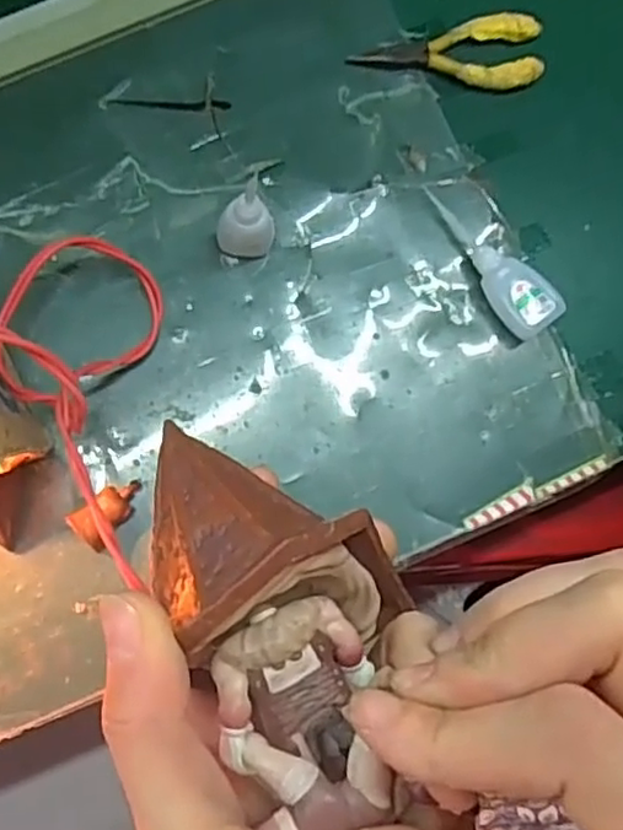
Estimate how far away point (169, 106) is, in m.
0.53
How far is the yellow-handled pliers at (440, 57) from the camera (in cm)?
52.9
